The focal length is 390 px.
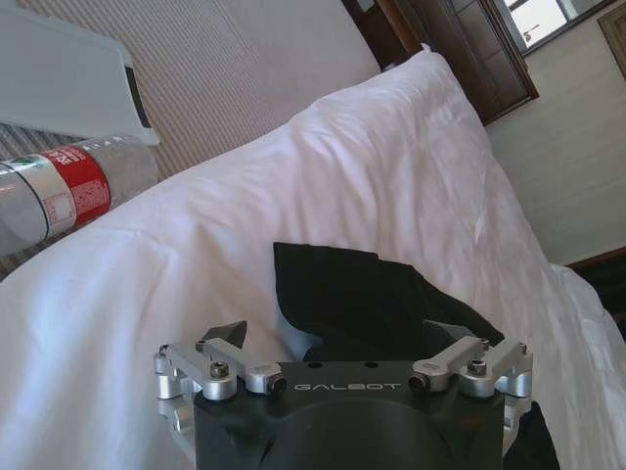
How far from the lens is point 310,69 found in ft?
2.930

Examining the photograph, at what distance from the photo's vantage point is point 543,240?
11.292 ft

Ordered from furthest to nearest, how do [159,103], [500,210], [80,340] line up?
[500,210] > [159,103] > [80,340]

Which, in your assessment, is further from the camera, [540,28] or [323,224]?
[540,28]

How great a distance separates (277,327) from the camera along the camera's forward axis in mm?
255

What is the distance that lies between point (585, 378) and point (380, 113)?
840mm

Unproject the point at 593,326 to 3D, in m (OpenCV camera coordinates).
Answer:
(0.996, 0.308, 1.372)

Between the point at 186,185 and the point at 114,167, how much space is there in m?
0.084

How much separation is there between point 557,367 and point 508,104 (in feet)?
7.847

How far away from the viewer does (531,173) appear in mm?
3245

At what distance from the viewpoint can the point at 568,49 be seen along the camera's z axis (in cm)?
279.0

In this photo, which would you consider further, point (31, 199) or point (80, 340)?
point (31, 199)

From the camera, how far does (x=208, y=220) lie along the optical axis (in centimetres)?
24.7

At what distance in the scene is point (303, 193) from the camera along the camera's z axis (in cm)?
32.6

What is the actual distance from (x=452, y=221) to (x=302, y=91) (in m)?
0.427

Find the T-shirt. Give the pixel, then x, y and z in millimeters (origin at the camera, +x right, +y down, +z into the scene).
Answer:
[362,299], at (38, 48, 316)

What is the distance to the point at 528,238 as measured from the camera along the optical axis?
1.230 meters

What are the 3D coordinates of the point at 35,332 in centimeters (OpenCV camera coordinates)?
(-11.5, 3.8, 15.7)
